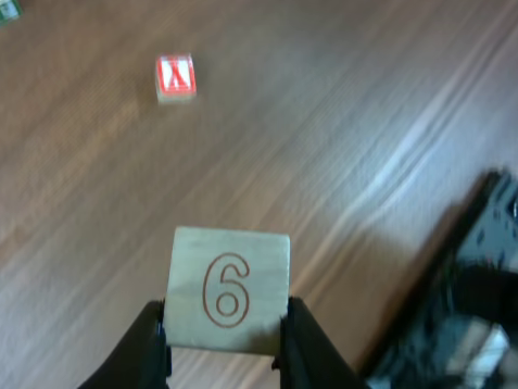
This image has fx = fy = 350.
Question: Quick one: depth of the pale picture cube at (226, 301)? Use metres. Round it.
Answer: 0.09 m

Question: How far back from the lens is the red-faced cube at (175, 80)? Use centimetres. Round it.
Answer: 30 cm

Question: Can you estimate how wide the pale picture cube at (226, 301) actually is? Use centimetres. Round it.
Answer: 3 cm

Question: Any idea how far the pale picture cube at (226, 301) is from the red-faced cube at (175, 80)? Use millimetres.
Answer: 243 mm

